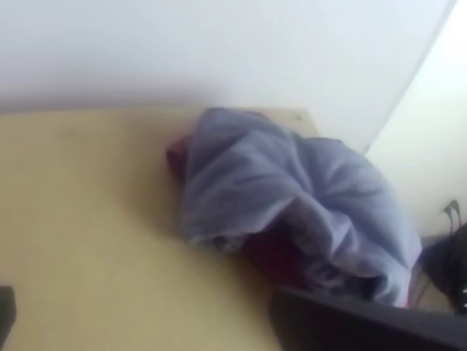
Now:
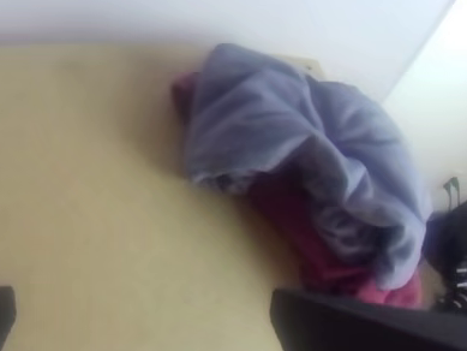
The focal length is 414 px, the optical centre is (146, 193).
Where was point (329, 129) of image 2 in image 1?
[316, 185]
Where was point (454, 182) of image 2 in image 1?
[454, 204]
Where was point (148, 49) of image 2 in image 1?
[142, 113]
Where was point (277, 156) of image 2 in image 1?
[266, 218]
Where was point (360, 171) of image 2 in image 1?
[346, 225]
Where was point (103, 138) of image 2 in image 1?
[104, 205]
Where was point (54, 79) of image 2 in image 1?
[55, 148]
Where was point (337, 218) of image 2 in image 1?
[325, 271]
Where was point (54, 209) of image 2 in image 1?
[61, 275]
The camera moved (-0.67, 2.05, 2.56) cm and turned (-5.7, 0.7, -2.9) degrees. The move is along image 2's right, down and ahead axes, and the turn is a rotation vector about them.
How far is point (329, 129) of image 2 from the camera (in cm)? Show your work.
Same point in image 1: (316, 185)
Lens distortion: too large to triangulate
Estimated depth ≈ 32.9 cm
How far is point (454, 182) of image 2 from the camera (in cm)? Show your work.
Same point in image 1: (454, 204)
Lens distortion: too large to triangulate
Estimated depth ≈ 108.3 cm
